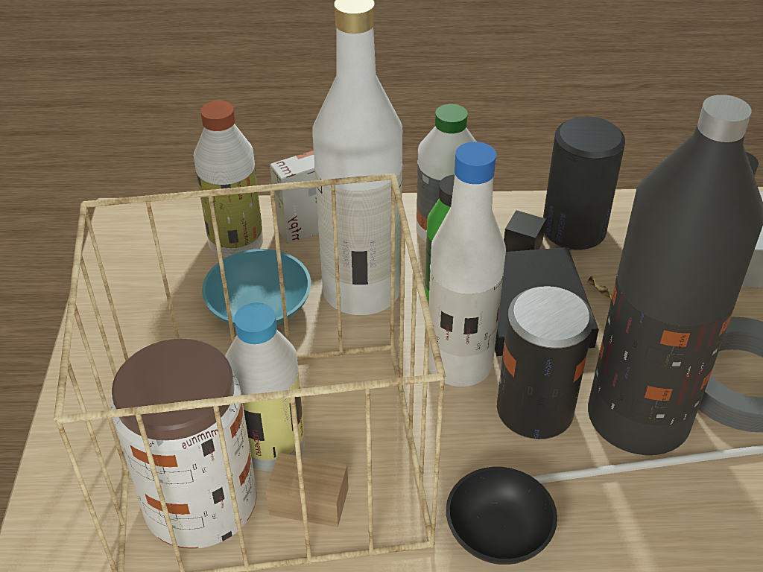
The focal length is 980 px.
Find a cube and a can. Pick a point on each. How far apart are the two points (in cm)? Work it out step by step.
Cube: at (524, 232), depth ≈ 96.2 cm
Can: at (543, 361), depth ≈ 74.9 cm
Gap in the image plane ≈ 11.2 cm
Depth gap = 96.2 - 74.9 = 21.3 cm
Distance = √(gap in the image plane² + depth gap²) = √(11.2² + 21.3²) = 24.1 cm
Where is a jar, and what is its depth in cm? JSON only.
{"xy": [185, 442], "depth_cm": 65.7}
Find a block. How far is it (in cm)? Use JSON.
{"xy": [317, 487], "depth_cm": 74.8}
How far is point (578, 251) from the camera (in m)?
0.989
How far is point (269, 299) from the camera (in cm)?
93.6
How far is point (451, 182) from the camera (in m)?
0.857
